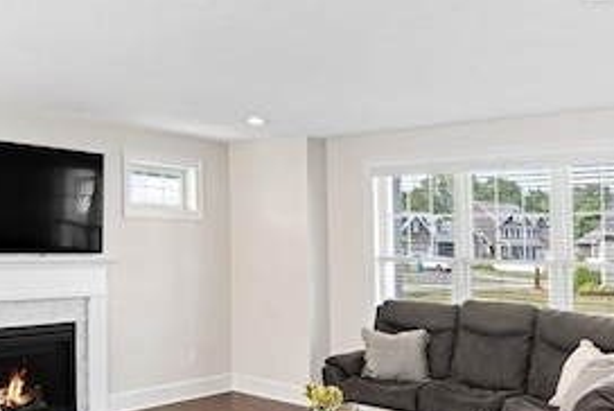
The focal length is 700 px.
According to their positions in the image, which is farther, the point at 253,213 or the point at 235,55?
the point at 253,213

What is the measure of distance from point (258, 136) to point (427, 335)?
2476 millimetres

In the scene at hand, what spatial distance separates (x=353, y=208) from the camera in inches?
263

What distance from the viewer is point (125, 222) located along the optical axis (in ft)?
20.4

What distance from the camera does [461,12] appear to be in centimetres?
326

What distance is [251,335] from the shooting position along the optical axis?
6954 millimetres

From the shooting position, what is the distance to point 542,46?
379 cm

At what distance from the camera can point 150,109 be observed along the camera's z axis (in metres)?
5.33

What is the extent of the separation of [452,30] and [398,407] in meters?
2.61

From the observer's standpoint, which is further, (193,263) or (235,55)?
(193,263)

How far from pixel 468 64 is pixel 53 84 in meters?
2.57

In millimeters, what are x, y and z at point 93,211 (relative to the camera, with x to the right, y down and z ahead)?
(-1823, 55, 5831)

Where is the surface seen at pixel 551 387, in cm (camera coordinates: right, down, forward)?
(164, 125, 485)

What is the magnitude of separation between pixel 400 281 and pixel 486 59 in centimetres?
288

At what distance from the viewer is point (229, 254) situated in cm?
720

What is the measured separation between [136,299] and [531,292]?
3367 mm

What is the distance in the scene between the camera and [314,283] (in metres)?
6.64

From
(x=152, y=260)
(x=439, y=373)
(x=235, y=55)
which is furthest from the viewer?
(x=152, y=260)

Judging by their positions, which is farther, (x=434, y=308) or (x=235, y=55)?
(x=434, y=308)

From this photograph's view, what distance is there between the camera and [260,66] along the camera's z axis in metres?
4.11

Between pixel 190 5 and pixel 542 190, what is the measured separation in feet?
11.9

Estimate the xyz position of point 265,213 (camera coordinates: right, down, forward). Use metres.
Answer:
(-0.43, 0.09, 6.95)

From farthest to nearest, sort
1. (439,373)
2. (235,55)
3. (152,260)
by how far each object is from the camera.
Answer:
(152,260) > (439,373) > (235,55)
